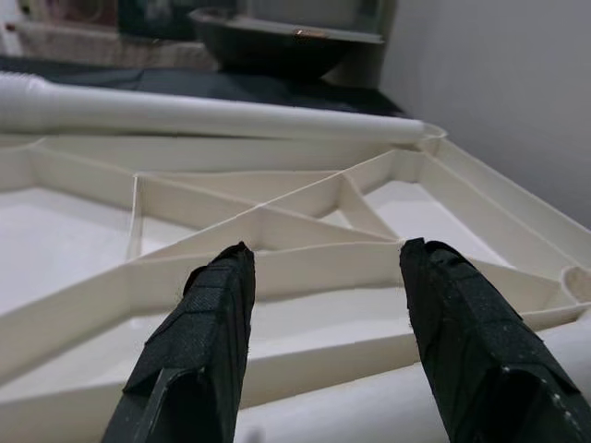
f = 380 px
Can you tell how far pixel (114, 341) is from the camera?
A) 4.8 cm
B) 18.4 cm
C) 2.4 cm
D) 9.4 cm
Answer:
B
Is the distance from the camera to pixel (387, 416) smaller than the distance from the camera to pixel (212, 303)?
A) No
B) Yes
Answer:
A
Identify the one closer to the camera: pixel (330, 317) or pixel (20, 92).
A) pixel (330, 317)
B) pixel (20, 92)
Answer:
A
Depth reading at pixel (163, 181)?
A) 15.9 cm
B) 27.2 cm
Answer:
B
